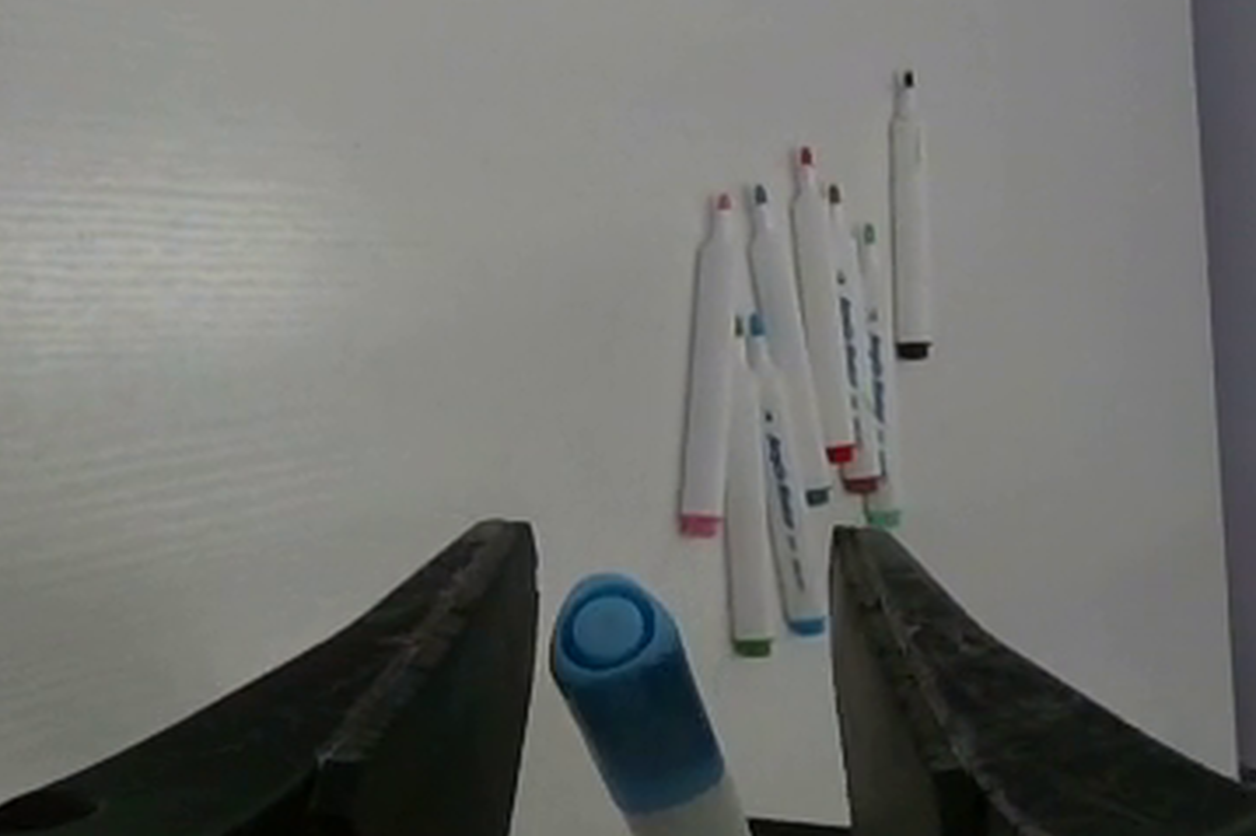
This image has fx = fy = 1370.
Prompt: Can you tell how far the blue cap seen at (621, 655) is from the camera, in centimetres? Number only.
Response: 13

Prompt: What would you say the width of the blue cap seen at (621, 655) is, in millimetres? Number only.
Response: 12

